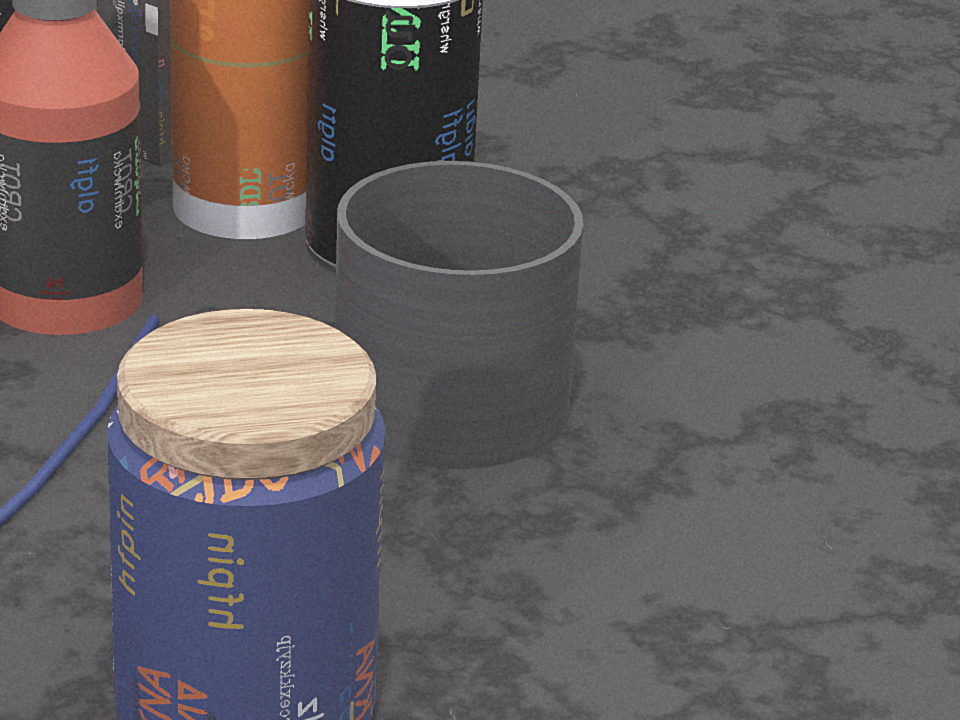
Please compute the straight-line distance between the mug located at column 462, row 329 and the jar located at column 245, row 521. No need to be exact. Tell me briefly.
Answer: About 0.19 meters apart.
Going by depth from the camera, is point column 483, row 120 the nearer one relative to the jar located at column 245, row 521?
Answer: no
Tell me which of point column 289, row 480 and the mug located at column 462, row 329 is more distant from the lens. Tell me briefly.
Answer: Farther: the mug located at column 462, row 329
What's the distance between point column 483, row 120 and point column 119, row 547? No need to be exact. Tell me briefly.
Answer: About 0.46 meters, straight-line.
Which is closest to the camera between point column 119, row 547 and point column 384, row 574? Tell me briefly.
Answer: Going with point column 119, row 547.
